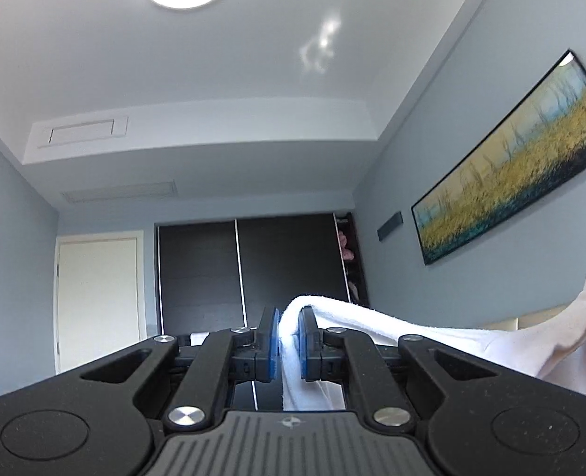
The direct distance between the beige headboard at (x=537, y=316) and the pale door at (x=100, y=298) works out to 3.00 metres.
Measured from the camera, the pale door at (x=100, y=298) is 2.62 metres away.
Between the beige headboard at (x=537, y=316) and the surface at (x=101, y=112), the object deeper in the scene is the surface at (x=101, y=112).
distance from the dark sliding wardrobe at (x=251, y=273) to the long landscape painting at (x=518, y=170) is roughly 2.23 metres
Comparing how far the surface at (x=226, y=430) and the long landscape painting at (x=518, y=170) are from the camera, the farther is the long landscape painting at (x=518, y=170).
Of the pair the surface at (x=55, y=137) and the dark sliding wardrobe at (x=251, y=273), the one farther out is the dark sliding wardrobe at (x=251, y=273).
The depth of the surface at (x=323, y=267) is 3.11 metres.
